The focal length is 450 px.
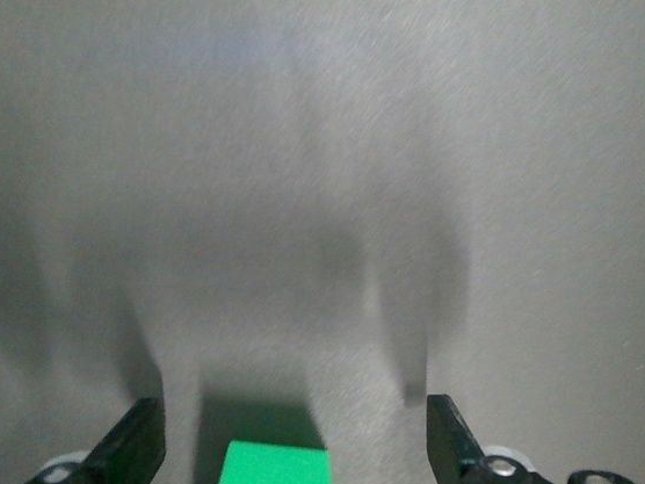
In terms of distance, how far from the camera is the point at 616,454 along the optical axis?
164mm

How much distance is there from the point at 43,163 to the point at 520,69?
0.15 metres

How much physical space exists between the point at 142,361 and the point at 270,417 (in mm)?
47

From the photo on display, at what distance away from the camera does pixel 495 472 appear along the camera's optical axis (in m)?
0.10

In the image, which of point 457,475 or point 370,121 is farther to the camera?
point 370,121

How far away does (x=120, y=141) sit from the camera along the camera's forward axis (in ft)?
0.45

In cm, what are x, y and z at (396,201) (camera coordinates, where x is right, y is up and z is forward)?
(2.3, 1.3, 14.4)

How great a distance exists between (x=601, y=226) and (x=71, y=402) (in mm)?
186

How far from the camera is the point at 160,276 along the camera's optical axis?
143 mm

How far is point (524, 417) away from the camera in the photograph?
0.521ft

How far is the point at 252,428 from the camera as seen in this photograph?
15.3cm

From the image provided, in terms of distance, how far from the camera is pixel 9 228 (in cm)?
13.8

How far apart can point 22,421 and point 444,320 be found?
0.14 m

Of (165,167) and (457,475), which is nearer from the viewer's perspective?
(457,475)

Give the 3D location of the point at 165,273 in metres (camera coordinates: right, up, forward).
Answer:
(-0.050, -0.010, 0.143)

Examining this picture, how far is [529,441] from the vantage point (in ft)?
0.53

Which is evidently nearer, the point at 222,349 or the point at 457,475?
the point at 457,475

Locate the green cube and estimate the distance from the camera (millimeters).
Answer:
(276, 483), 135 millimeters
